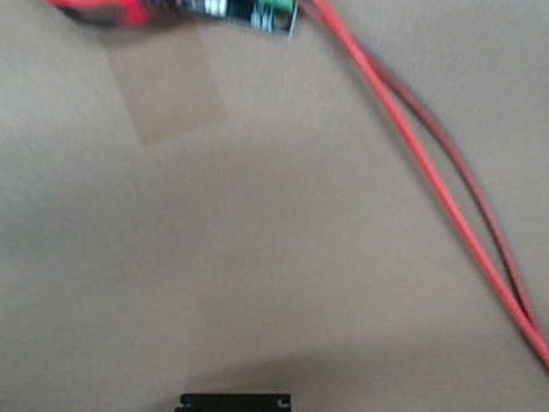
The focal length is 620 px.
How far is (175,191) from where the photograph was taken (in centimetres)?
16.4

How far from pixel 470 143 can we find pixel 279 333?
7.2 cm

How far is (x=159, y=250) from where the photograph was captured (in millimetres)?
167

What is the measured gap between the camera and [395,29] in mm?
157

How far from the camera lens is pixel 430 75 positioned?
158mm

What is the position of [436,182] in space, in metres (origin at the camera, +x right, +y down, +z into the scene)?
(0.042, -0.006, 0.161)

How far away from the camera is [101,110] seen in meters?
0.161

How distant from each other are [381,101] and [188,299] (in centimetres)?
7.3

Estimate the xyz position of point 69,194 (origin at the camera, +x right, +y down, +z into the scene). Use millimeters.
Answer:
(-54, -3, 165)

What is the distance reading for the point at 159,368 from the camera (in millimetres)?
173

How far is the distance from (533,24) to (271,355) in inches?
4.34

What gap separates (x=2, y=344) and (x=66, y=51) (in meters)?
0.082

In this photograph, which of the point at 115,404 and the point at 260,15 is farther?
the point at 115,404

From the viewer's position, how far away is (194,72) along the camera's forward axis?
15.9 cm

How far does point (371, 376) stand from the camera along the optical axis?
17.2 cm

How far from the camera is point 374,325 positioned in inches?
6.66

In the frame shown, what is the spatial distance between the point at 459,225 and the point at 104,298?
9.8cm

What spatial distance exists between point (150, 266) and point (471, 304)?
0.089m

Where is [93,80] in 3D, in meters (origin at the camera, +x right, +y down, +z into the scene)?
(-0.045, -0.031, 0.160)
